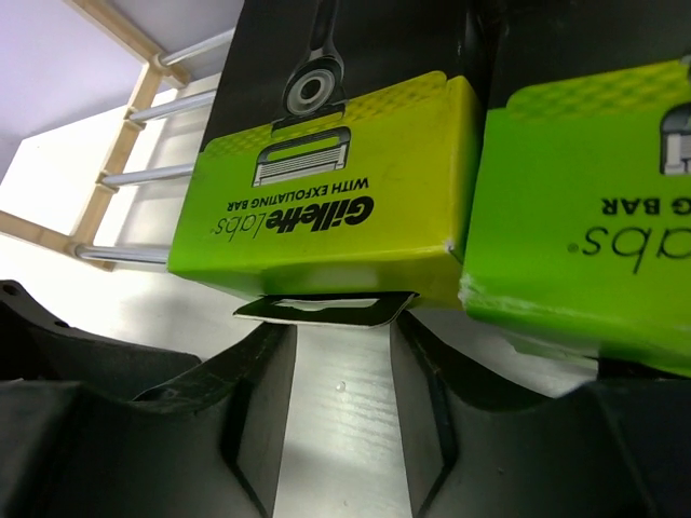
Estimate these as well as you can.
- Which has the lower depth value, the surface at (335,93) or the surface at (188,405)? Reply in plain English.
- The surface at (188,405) is closest.
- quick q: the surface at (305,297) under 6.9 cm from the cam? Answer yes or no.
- no
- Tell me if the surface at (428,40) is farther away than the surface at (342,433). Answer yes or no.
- no
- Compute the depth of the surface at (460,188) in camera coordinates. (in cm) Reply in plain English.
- That's 9.1 cm.
